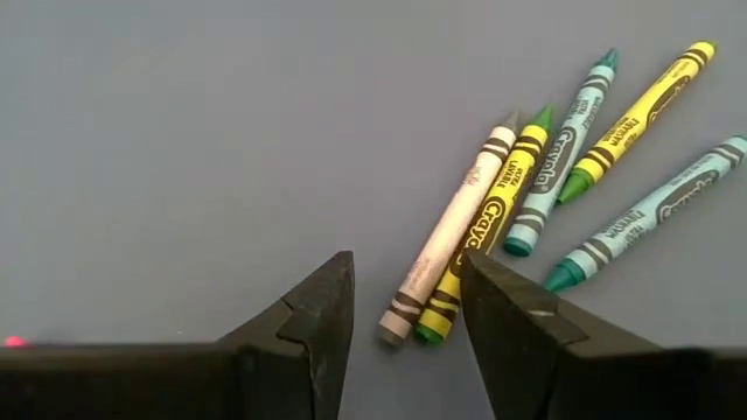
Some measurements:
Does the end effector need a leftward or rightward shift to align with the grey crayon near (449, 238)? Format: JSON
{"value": "right"}

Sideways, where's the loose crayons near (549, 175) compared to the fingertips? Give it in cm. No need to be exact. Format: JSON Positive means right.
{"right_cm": 5}

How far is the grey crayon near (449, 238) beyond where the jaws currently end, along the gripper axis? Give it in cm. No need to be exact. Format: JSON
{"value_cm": 1}

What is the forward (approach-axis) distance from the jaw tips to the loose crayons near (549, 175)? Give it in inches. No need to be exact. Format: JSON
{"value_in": 1}

